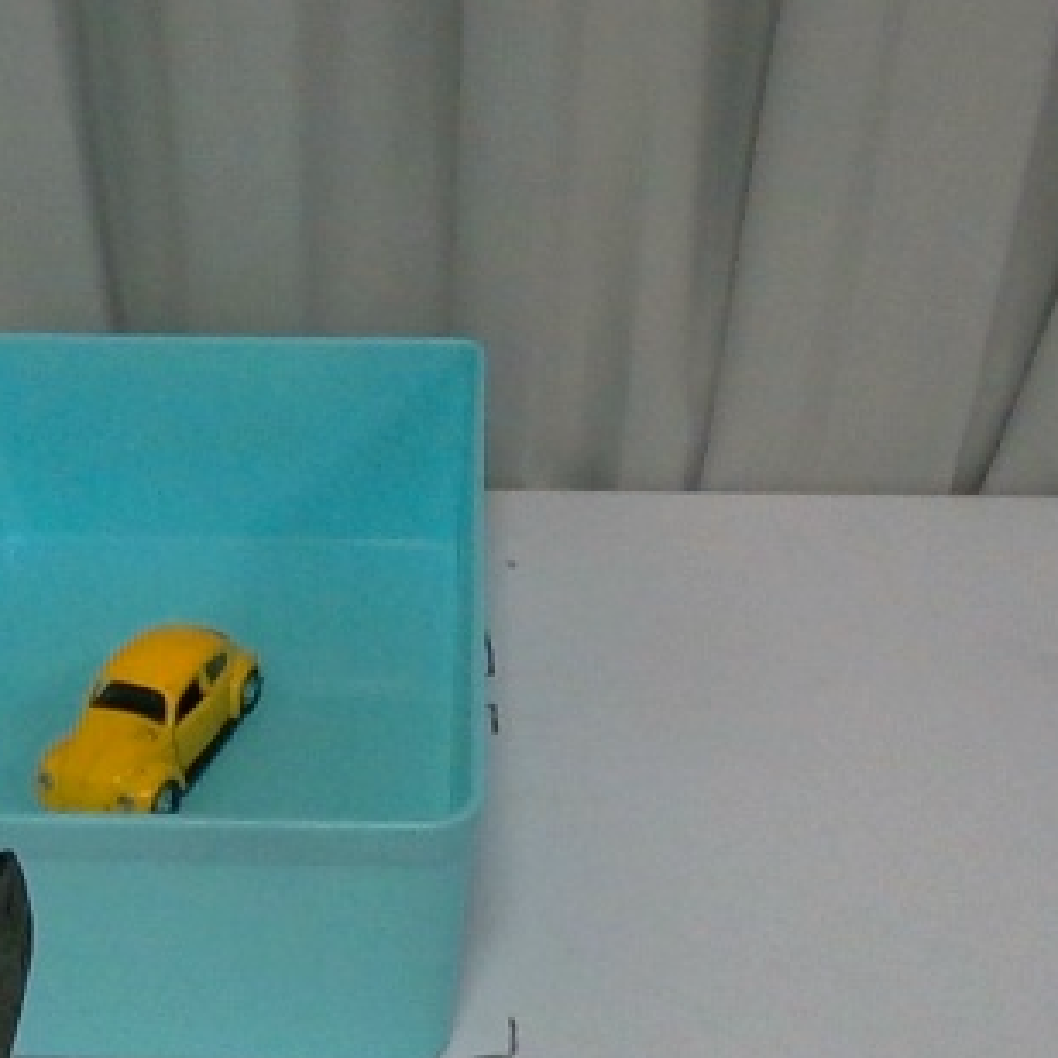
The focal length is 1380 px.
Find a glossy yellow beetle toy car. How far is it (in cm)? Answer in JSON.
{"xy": [180, 685], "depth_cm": 45.8}
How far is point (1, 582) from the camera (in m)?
0.608
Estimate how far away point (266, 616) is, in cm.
59.1
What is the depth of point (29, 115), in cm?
54.8
